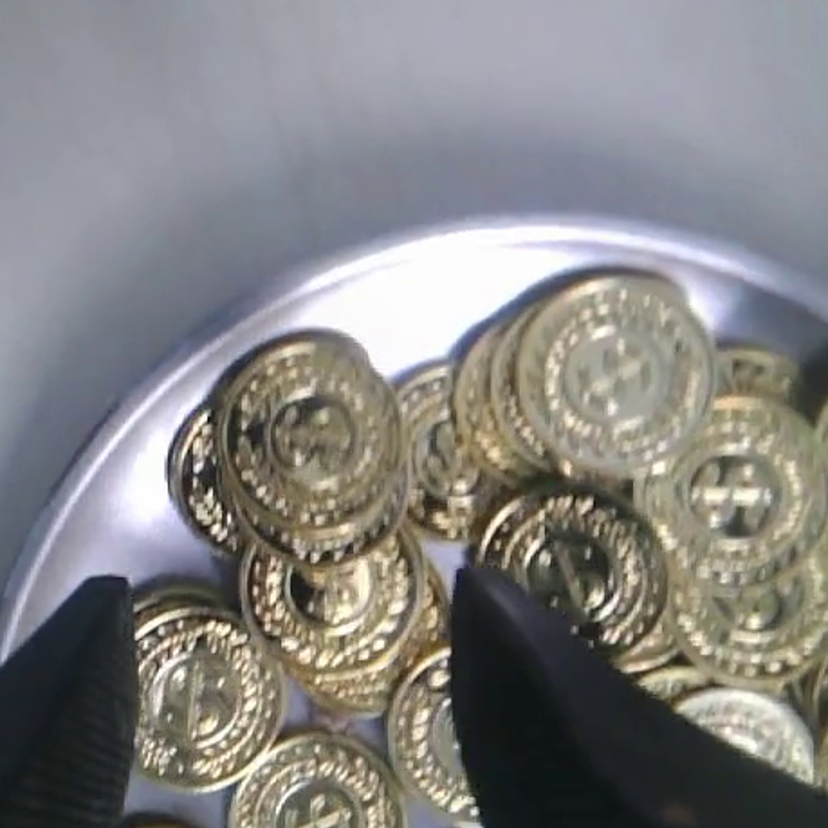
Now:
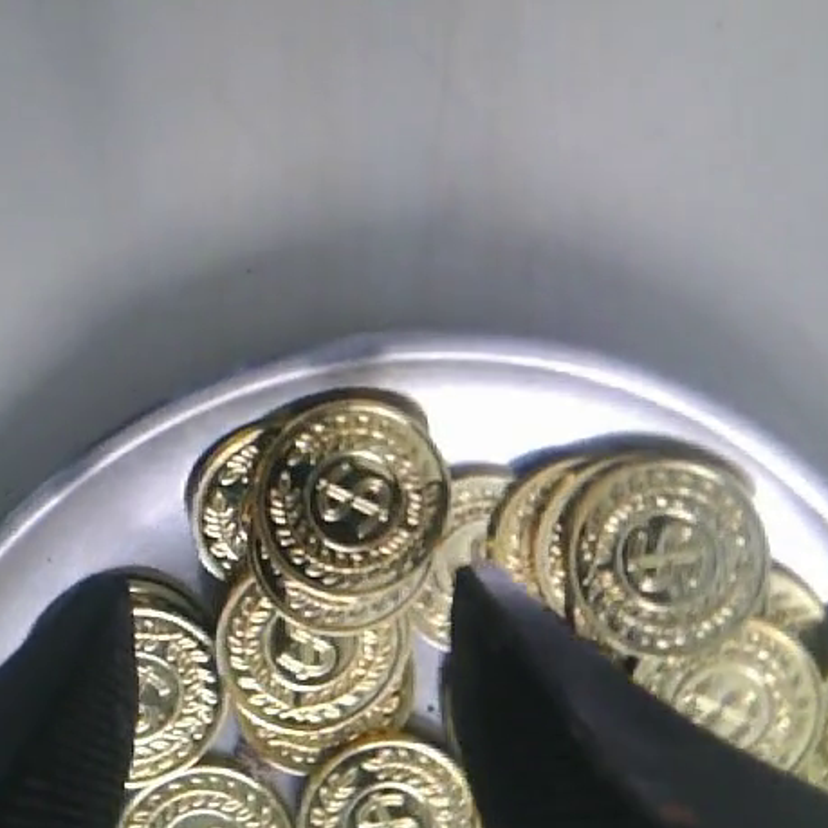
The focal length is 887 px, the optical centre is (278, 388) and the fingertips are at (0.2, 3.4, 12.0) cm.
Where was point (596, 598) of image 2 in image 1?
[568, 438]
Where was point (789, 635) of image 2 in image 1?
[761, 400]
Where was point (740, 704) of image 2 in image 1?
[746, 482]
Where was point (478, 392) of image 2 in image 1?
[390, 294]
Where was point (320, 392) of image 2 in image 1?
[246, 352]
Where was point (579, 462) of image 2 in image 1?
[504, 325]
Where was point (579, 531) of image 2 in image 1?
[528, 385]
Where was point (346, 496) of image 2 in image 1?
[303, 437]
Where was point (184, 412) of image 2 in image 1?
[134, 412]
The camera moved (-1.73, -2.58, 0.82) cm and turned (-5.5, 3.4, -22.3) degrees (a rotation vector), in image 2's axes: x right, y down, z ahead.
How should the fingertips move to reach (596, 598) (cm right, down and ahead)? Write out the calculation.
Same point in image 1: (568, 438)
Lens distortion: small
Corrected for the turn = (568, 438) rotated by (5.5, -3.4, 22.3) degrees = (487, 449)
Parallax in y = 449 - 598 = -149 px
Pixels from centre = 449 - 388 = 61 px
Depth = (focal length * move down - pixels from centre * move ahead) / parallax = (887 * (-2.58) - 61 * 0.82) / (-149) = (-2288.46 - 50.02) / (-149) = -2338.48 / (-149) = 15.7 cm
Right of the camera = (x - centre x) * depth / focal length = (596 - 278) * 15.7 / 887 = 5.6 cm
Down from the camera = (y - centre y) * depth / focal length = (598 - 388) * 15.7 / 887 = 3.7 cm
From the fingertips = (right, down, depth) - fingertips = (5.6, 3.7, 15.7) - (0.2, 3.4, 12.0) = (5.4, 0.3, 3.7) cm
Between the fingers? no
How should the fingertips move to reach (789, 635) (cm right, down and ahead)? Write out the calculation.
Same point in image 1: (761, 400)
Lens distortion: small
Corrected for the turn = (761, 400) rotated by (5.5, -3.4, 22.3) degrees = (670, 484)
Parallax in y = 484 - 635 = -151 px
Pixels from centre = 484 - 388 = 96 px
Depth = (focal length * move down - pixels from centre * move ahead) / parallax = (887 * (-2.58) - 96 * 0.82) / (-151) = (-2288.46 - 78.72) / (-151) = -2367.18 / (-151) = 15.7 cm
Right of the camera ≈ 8.9 cm
Down from the camera ≈ 4.3 cm
From the fingertips = (right, down, depth) - fingertips = (8.9, 4.3, 15.7) - (0.2, 3.4, 12.0) = (8.7, 0.9, 3.7) cm
Between the fingers? no
